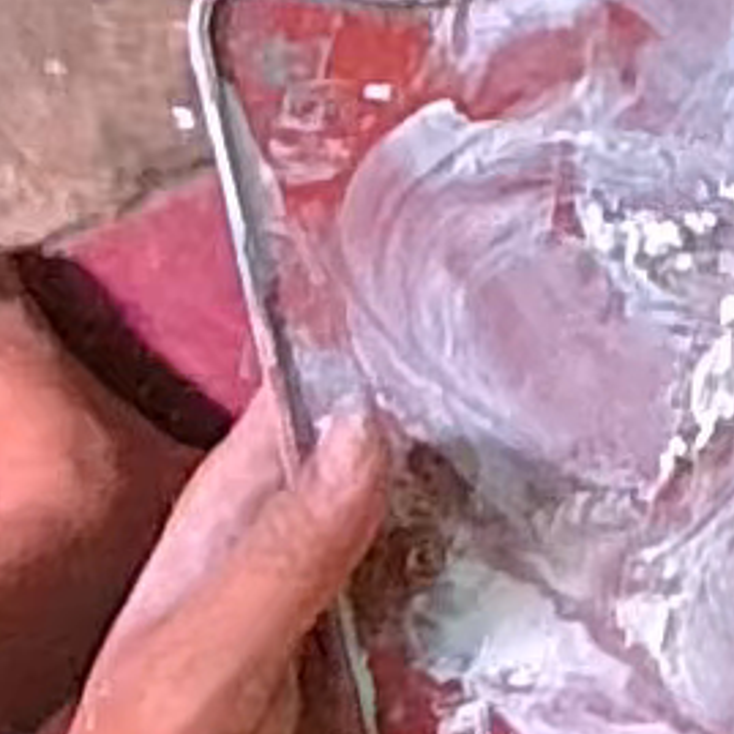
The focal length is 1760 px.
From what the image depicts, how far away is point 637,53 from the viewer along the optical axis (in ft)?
1.03

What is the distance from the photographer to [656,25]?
31.5 cm

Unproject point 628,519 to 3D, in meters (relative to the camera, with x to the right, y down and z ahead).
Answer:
(0.049, 0.028, 0.327)

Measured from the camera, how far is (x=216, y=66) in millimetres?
316

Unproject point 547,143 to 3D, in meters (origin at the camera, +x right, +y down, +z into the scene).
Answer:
(0.033, -0.041, 0.318)

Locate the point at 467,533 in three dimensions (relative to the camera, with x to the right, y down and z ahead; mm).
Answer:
(19, 31, 328)

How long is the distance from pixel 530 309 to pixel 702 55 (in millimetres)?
56

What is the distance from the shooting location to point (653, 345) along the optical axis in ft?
1.06

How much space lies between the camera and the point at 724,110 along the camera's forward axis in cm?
31.7

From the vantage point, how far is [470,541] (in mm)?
328

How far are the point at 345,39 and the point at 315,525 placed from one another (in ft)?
0.28

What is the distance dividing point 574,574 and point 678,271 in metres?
0.06

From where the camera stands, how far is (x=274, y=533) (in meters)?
0.32

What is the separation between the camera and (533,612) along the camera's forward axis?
32.9 centimetres

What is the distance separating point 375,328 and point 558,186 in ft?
0.14

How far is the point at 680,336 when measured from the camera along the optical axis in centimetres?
32.2
